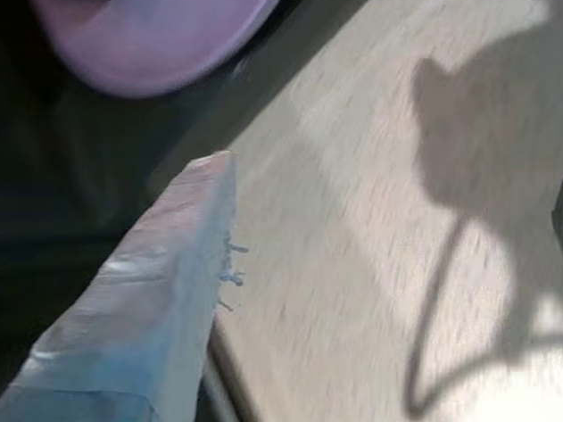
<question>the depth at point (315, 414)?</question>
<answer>In this image, the depth of point (315, 414) is roughly 32.5cm.</answer>
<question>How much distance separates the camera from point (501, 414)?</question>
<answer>In camera coordinates, point (501, 414) has a depth of 25.7cm.</answer>
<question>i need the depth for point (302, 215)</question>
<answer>The camera is separated from point (302, 215) by 32.0cm.</answer>
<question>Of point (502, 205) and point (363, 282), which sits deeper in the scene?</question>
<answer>Of the two, point (502, 205) and point (363, 282), the farther is point (363, 282).</answer>
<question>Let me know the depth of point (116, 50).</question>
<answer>Seen from the camera, point (116, 50) lies at a depth of 29.4cm.</answer>
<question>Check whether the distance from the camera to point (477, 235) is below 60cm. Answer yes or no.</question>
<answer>yes</answer>
